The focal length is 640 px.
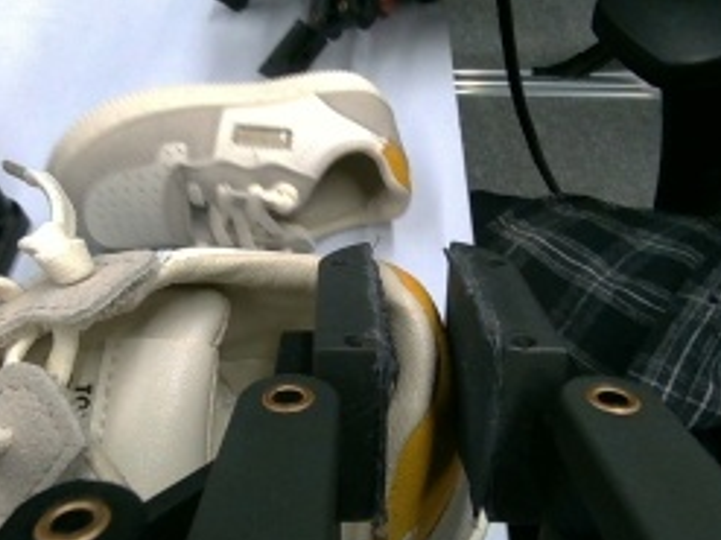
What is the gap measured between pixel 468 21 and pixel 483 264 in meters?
1.540

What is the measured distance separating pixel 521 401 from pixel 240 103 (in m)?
0.228

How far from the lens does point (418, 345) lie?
0.098m

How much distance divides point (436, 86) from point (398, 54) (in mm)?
39

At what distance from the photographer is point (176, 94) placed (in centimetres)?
27.0

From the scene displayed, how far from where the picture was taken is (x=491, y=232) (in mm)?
390

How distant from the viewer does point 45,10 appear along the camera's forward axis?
1.447ft

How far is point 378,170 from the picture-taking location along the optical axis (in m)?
0.292

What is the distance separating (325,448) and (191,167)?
22.0 cm

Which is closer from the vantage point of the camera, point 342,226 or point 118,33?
point 342,226

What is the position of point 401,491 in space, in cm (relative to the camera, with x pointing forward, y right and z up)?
(9.2, 0.6, -3.2)

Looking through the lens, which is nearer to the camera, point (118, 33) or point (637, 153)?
point (118, 33)

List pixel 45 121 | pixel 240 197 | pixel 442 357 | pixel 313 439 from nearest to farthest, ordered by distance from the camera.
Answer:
pixel 313 439
pixel 442 357
pixel 240 197
pixel 45 121

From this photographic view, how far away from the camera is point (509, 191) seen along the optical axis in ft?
3.990

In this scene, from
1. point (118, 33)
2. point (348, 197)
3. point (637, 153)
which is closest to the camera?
point (348, 197)

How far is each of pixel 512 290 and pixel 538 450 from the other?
0.024 meters

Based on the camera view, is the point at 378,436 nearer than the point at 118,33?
Yes

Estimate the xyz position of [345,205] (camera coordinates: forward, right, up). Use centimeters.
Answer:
(31.3, -0.7, 3.2)

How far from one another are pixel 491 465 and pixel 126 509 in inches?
1.74

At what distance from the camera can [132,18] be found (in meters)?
0.433

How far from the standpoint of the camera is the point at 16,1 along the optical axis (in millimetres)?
448

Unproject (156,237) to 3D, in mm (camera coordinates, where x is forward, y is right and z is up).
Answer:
(285, -92, 15)

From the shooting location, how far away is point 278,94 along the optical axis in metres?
0.282
